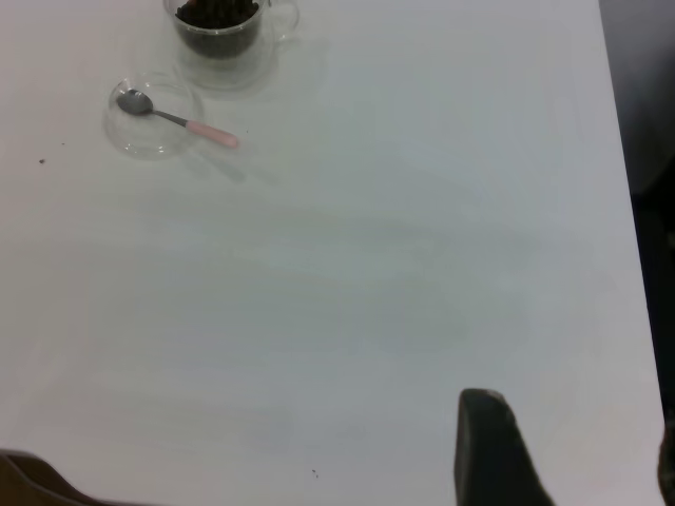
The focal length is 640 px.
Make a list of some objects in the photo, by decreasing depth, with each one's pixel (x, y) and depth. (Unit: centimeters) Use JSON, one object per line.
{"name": "clear glass cup", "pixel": [234, 57], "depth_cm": 58.8}
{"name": "spoon with pink handle", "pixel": [131, 101], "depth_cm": 57.8}
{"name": "small clear glass bowl", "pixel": [146, 136], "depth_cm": 56.7}

